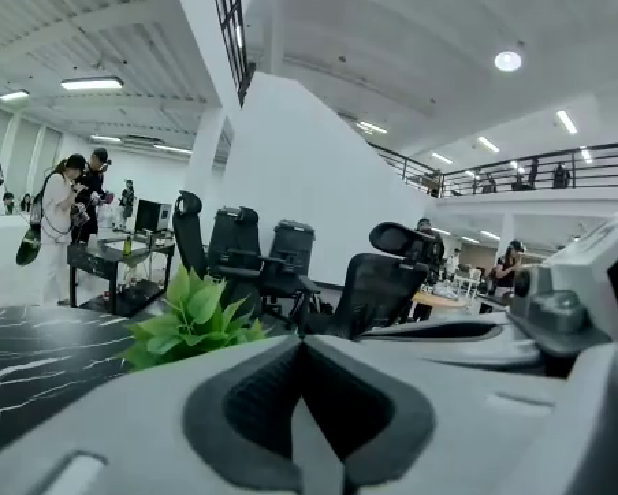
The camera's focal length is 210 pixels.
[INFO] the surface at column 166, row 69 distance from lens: 1.70 metres
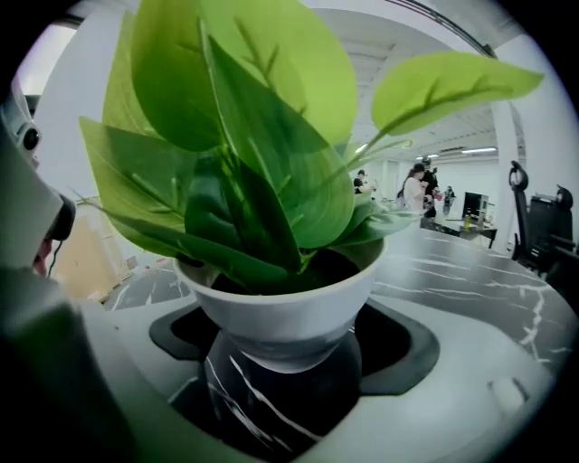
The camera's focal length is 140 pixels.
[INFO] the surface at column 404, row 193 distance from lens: 1.69 metres
